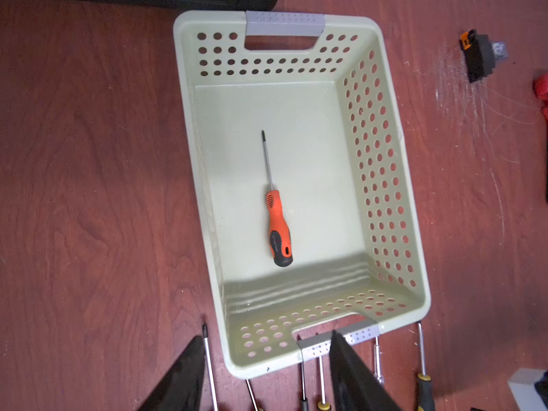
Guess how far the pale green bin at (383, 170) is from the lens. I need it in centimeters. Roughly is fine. Maybe 27 centimeters.
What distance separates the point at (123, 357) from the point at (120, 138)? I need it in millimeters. My estimate is 223 millimeters.
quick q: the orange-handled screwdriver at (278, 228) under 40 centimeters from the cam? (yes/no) Yes
